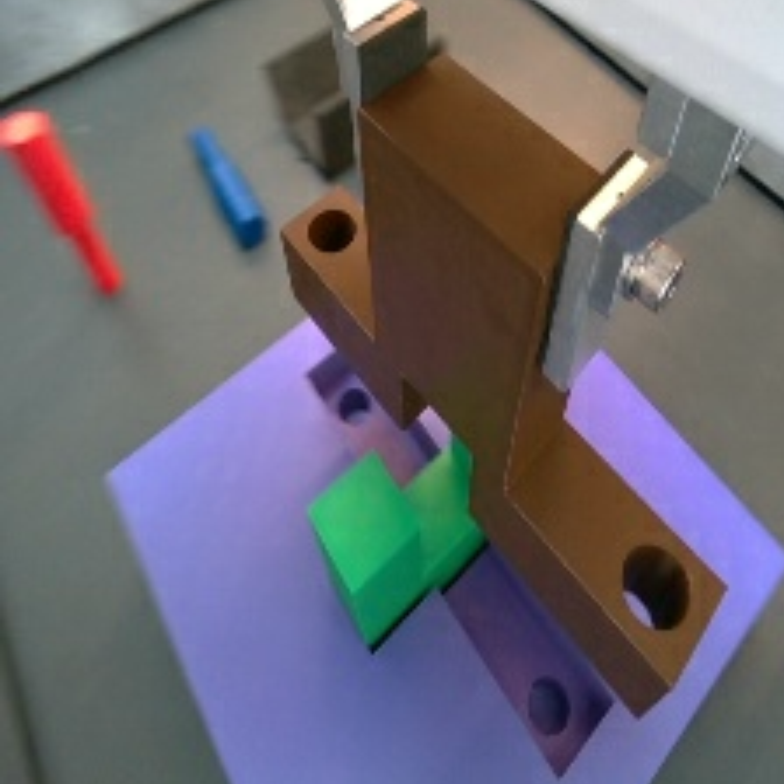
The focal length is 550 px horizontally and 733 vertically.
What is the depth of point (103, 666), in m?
0.276
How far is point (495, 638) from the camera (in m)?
0.253
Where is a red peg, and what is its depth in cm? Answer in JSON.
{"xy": [33, 138], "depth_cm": 29.9}
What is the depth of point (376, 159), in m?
0.147
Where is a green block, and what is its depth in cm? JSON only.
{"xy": [369, 533], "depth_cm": 19.4}
